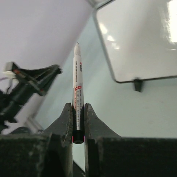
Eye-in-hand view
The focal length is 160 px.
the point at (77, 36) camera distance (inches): 35.5
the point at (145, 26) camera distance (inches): 13.7
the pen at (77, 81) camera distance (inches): 6.1
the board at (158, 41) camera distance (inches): 13.5
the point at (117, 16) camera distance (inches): 14.9
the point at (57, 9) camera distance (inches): 31.7
